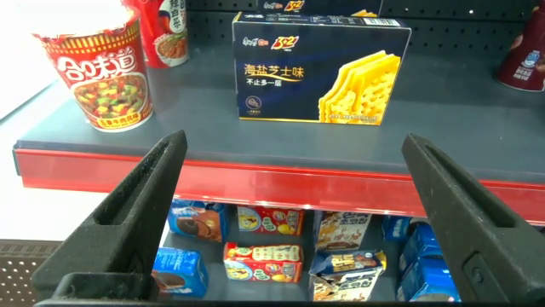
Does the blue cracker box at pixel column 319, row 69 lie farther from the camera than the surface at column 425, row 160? Yes
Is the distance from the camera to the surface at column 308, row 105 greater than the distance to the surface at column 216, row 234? No
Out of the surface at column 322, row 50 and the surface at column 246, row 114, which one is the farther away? surface at column 246, row 114
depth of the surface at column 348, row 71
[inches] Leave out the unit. 10.1
